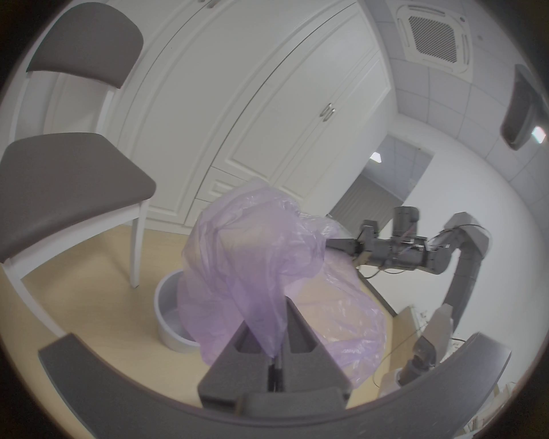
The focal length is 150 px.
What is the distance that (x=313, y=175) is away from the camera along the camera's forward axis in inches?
40.46

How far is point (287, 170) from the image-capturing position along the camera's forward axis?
88.2cm

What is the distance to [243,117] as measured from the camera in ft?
1.82

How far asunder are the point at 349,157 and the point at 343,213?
15.799ft

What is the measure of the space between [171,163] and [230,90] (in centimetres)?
38.4

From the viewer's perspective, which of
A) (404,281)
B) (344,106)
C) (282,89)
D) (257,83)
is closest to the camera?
(257,83)

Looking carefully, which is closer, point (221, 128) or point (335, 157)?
point (221, 128)

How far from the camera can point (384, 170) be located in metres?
4.32

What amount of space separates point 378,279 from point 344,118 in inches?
88.24

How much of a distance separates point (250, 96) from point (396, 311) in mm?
2857

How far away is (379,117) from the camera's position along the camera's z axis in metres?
1.73

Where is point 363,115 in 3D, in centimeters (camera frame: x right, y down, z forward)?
(67.3, -78.6, 85.9)

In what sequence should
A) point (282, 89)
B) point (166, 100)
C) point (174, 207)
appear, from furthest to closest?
point (174, 207) > point (282, 89) > point (166, 100)

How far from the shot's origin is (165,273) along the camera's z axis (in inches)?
21.10

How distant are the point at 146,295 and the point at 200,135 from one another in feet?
2.18

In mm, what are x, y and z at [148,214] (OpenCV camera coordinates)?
(-621, -24, 595)

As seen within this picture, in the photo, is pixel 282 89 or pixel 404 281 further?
pixel 404 281

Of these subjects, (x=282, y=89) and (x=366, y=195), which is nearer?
(x=282, y=89)

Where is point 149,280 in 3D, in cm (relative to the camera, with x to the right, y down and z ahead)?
(-50.5, 24.6, 46.1)

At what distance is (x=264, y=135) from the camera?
664 millimetres

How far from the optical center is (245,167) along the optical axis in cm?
72.5

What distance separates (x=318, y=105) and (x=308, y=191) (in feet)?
2.00

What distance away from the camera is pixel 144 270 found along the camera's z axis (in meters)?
0.48
